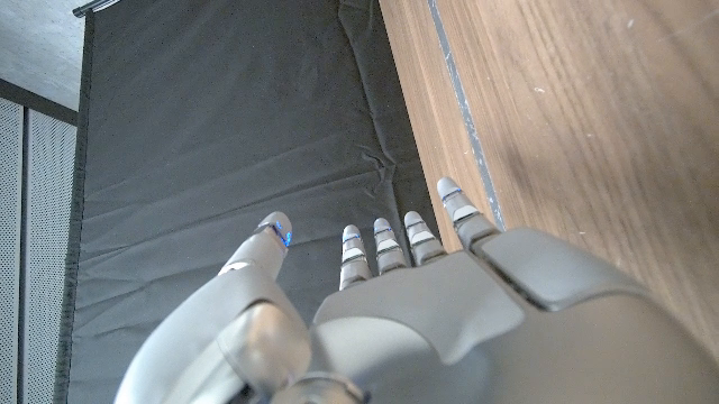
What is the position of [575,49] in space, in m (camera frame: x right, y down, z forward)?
(0.110, -0.073, 0.124)

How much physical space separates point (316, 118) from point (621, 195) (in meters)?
0.53

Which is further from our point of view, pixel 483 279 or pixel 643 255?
pixel 643 255

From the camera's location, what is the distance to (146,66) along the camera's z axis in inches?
27.28

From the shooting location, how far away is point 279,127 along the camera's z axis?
57.6cm

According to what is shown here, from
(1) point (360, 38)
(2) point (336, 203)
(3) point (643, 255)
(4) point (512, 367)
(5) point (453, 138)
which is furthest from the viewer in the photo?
(1) point (360, 38)

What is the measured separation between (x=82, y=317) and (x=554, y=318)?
33.25 inches

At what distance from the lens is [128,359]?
1.704ft

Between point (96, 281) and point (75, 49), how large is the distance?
39.97 inches

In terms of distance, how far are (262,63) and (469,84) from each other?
1.838 feet

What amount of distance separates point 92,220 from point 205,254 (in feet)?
1.08

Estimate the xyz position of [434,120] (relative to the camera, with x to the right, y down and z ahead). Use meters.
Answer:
(0.119, -0.120, 0.372)

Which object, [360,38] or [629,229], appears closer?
[629,229]

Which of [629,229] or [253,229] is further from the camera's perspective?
[253,229]

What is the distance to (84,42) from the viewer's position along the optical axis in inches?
30.29

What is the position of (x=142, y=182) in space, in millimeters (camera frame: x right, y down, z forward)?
(-516, -59, 609)

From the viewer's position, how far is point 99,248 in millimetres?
588

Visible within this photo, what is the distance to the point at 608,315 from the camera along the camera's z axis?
0.05 m

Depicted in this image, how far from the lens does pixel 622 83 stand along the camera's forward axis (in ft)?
0.35

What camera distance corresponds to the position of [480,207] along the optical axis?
0.28 metres

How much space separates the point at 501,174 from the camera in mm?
220

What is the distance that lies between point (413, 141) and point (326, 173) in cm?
19.3

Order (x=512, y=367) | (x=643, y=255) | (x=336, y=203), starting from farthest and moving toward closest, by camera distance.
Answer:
(x=336, y=203) > (x=643, y=255) > (x=512, y=367)
